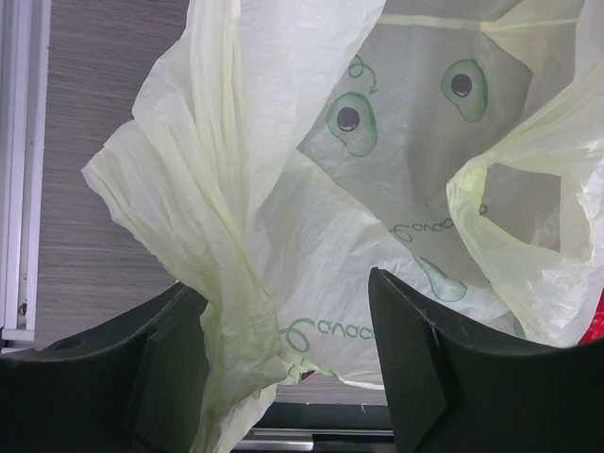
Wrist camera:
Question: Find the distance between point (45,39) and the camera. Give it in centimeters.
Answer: Approx. 30.7cm

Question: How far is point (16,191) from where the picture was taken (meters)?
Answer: Approx. 0.324m

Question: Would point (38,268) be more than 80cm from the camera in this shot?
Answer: No

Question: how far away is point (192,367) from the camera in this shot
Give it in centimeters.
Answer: Approx. 11.1cm

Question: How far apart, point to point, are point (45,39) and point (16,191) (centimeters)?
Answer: Approx. 13.2cm

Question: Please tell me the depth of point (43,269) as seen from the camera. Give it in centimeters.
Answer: Approx. 32.3cm

